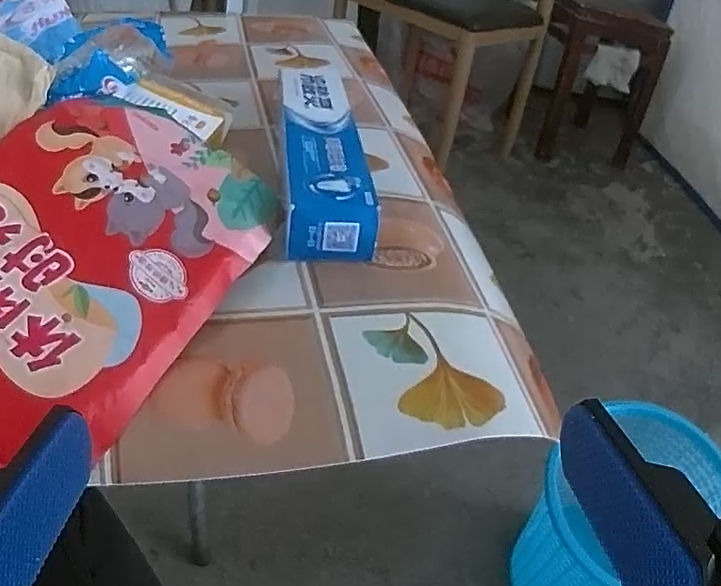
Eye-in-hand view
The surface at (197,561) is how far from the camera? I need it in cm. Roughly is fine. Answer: 59
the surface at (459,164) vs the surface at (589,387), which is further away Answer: surface at (459,164)
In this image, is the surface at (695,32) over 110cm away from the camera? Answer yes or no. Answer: yes
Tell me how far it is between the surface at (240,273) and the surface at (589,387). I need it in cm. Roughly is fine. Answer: 76
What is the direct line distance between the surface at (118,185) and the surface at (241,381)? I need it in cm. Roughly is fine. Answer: 11
